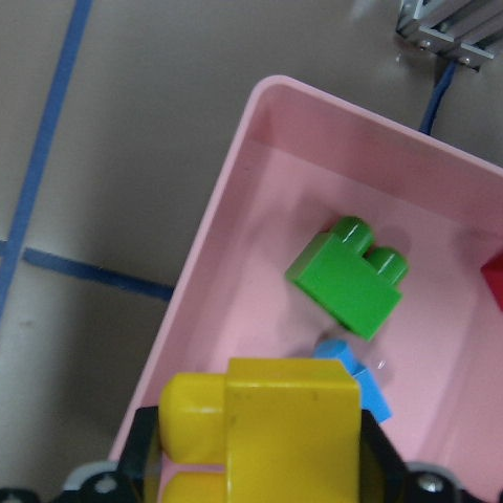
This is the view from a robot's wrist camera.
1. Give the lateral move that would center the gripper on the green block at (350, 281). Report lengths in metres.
Roughly 0.061 metres to the right for the green block at (350, 281).
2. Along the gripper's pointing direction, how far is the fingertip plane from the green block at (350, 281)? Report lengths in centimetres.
12.0 centimetres from the fingertips.
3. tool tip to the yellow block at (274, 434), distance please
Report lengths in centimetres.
2.4 centimetres.
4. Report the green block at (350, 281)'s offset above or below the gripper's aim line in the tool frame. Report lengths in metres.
The gripper's vertical error to the green block at (350, 281), expressed in its own frame, is 0.029 metres up.
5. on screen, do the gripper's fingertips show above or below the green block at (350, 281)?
The gripper's fingertips appear below the green block at (350, 281) in the picture.
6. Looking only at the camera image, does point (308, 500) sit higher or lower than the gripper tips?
In the camera image, point (308, 500) appears lower than the gripper tips.
